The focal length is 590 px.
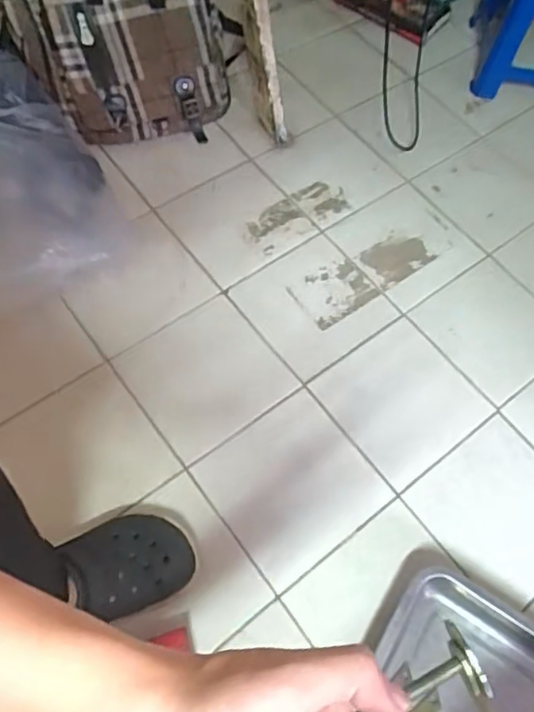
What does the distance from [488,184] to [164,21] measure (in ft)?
1.915

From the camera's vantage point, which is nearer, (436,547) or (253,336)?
(436,547)

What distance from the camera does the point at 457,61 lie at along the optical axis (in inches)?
42.36

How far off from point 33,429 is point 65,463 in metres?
0.068

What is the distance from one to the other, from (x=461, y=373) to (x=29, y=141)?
686mm

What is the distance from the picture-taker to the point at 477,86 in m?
1.048

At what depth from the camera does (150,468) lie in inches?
31.21

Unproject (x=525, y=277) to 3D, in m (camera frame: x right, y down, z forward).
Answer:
(0.410, -0.124, 0.900)

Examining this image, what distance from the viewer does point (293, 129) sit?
3.388ft

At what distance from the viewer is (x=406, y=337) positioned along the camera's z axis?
86.0 cm

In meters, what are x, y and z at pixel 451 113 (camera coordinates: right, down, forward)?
(0.340, -0.447, 1.049)

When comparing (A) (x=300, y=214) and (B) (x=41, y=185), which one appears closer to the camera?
(B) (x=41, y=185)

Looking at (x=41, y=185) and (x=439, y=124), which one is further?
(x=439, y=124)

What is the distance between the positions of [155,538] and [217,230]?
480 mm

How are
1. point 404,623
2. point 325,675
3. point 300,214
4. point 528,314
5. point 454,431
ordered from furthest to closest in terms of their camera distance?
point 300,214
point 528,314
point 454,431
point 404,623
point 325,675

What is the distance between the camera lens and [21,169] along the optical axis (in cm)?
84.8

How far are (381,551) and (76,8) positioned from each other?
878 mm

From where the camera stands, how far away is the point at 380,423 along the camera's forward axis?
81.0 cm

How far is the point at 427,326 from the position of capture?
2.837 feet

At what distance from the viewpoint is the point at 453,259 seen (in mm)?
917

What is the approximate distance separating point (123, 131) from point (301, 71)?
0.360 metres

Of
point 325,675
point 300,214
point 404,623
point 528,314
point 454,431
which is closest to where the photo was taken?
point 325,675

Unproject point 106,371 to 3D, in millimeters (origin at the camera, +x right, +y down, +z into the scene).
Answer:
(-224, 21, 856)
